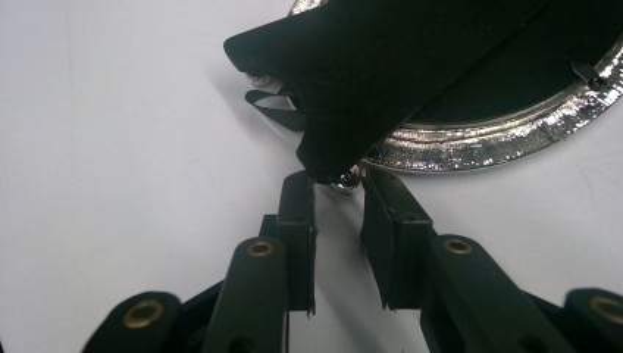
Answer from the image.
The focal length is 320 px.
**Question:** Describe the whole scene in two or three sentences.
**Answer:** A dark two-jawed gripper reaches in from the bottom of the view over a plain white surface. Ahead of it lies a rounded object with a shiny, textured silver rim and a dark middle. A flat black piece with a soft, matte look extends from it toward the jaws, with a thin black strap at its side.

**Question:** Along the viewing direction, how far away is the point at (212, 125)? [centimetres] Use a full sentence.
**Answer:** In camera coordinates, the point at (212, 125) has a depth of 12.7 cm.

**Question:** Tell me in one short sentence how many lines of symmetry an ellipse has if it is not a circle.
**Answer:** A non-circular ellipse has two lines of symmetry.

**Question:** If I'm looking through this camera, how far away is the black cloth located at (412, 66)? [centimetres] Use a full sentence.
**Answer:** Looking through the camera, the black cloth located at (412, 66) is about 10.1 cm away.

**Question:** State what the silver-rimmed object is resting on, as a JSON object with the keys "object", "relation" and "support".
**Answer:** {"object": "silver-rimmed object", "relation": "on", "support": "white surface"}

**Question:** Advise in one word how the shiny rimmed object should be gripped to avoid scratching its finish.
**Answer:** Gently

